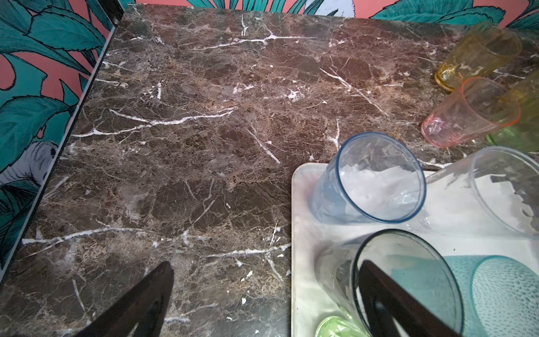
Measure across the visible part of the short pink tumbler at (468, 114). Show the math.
Actual size ≈ 7.8 cm
Endpoints: (458, 88), (477, 137)
Size in the image = √((477 − 458)² + (137 − 88)²) = 53 px
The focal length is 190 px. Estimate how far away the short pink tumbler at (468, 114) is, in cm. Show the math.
Depth = focal length × actual size ÷ size in the image = 190 × 7.8 ÷ 53 = 28.0 cm
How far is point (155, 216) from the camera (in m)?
0.290
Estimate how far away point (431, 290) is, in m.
0.157
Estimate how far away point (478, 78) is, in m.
0.296
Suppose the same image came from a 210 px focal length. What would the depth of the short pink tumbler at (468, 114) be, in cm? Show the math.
Depth = focal length × actual size ÷ size in the image = 210 × 7.8 ÷ 53 = 30.9 cm
